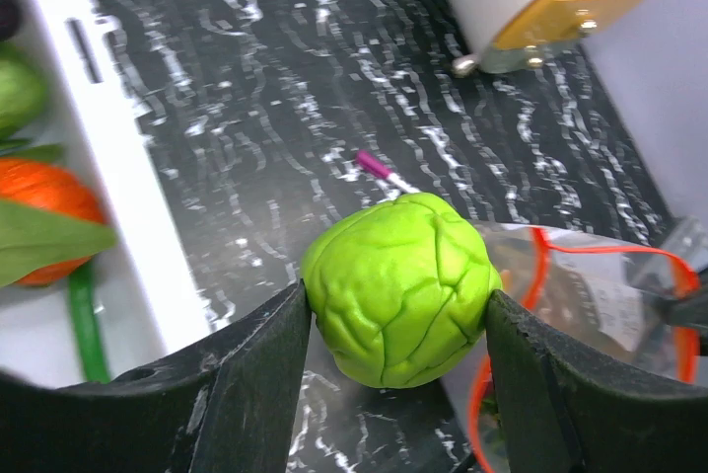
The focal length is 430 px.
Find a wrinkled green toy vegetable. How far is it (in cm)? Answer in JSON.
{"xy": [399, 275], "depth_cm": 12.4}
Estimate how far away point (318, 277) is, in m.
0.133
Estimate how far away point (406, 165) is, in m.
0.485
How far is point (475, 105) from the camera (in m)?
0.560
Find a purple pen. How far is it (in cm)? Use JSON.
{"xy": [374, 167], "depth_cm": 45.3}
